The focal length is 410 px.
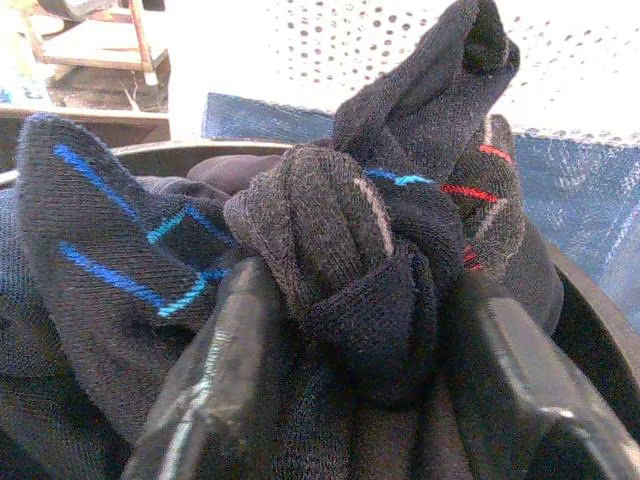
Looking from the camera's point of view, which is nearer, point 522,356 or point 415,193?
point 522,356

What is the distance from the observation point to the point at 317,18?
0.231 metres

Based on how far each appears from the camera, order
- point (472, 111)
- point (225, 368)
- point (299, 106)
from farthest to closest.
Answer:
point (299, 106) > point (472, 111) > point (225, 368)

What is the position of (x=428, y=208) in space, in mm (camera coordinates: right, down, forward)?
(23, -7, 87)

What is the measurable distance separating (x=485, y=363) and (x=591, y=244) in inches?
11.97

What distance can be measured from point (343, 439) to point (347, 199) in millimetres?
49

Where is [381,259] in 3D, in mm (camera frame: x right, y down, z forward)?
(11, 4, 78)

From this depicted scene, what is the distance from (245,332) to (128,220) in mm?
39

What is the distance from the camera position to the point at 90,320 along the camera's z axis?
0.083 m

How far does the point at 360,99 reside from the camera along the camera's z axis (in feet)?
0.335

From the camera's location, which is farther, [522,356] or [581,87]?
[581,87]

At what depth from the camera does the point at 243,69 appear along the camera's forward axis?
252 mm

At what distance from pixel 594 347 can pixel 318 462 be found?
0.105 meters

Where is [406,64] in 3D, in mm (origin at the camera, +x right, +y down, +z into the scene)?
(21, -43, 100)

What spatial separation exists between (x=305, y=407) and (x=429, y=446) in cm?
2.6

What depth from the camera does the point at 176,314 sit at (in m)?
0.085

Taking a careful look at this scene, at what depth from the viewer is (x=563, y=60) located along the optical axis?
0.218m

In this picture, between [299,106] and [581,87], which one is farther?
[299,106]

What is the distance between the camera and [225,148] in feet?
0.701

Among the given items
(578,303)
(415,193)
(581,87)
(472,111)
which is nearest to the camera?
(415,193)

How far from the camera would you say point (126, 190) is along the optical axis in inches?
3.47

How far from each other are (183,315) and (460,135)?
0.267 ft

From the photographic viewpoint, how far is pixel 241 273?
83mm
